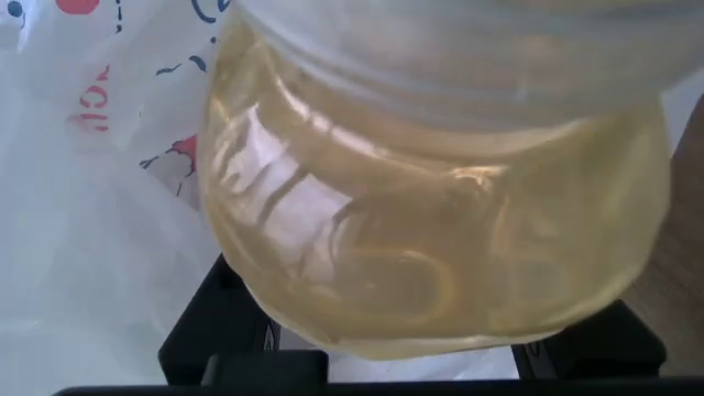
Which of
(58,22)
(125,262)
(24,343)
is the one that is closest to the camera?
(58,22)

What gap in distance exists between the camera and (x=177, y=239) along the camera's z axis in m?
0.193

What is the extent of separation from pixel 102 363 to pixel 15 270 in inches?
2.05

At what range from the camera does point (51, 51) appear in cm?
11.9

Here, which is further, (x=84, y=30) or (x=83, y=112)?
(x=83, y=112)

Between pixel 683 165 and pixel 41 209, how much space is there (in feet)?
1.081

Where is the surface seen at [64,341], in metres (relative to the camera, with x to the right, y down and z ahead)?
(-0.121, 0.062, 0.149)

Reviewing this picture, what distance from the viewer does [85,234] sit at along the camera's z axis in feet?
0.517

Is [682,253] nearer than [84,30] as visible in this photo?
No

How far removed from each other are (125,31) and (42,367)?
0.446ft

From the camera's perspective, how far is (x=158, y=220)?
0.609ft

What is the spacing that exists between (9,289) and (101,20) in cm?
11.0

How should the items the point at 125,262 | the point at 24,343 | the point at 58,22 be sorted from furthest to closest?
1. the point at 125,262
2. the point at 24,343
3. the point at 58,22

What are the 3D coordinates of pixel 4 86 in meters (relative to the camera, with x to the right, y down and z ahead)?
(-0.114, -0.036, 0.116)

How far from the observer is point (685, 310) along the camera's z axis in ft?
0.585

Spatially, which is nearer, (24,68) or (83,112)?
(24,68)

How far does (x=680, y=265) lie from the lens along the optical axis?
188 mm

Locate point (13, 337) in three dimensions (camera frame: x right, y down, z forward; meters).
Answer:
(-0.132, 0.055, 0.138)

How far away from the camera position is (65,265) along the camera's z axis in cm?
15.3

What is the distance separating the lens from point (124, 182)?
17.0 cm

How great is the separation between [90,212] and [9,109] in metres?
0.052

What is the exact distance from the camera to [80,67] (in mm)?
131
